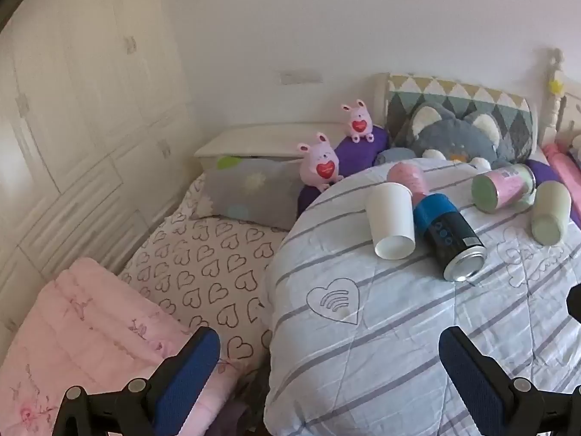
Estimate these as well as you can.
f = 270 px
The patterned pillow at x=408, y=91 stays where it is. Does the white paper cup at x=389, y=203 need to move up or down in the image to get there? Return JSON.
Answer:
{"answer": "up"}
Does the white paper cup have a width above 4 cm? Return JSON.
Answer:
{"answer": true}
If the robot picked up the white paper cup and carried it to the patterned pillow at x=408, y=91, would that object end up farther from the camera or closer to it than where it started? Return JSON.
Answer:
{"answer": "farther"}
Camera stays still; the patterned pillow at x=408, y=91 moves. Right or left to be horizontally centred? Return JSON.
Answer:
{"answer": "left"}
